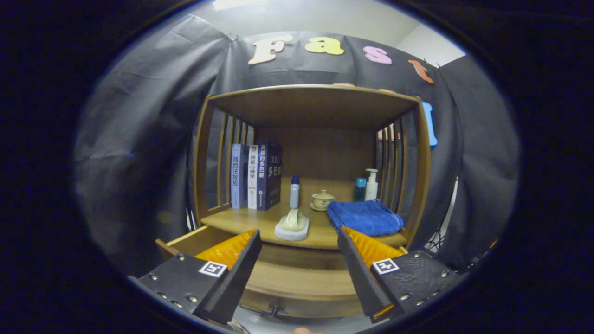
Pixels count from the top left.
depth of the countertop at [241, 222]
[centimeters] Leave out the unit.
36.8
Tell me the distance from the viewpoint to the white pump bottle at [371, 184]. [centimeters] Leave out the unit.
50.2
Work out how far the small spray bottle at [294, 191] is from the camera's viewpoint. [centimeters] Leave out the unit.
53.6
Using depth, how far is the countertop at [241, 222] from the small spray bottle at [294, 191] (centimeters)? Leave out the unit.
23.3
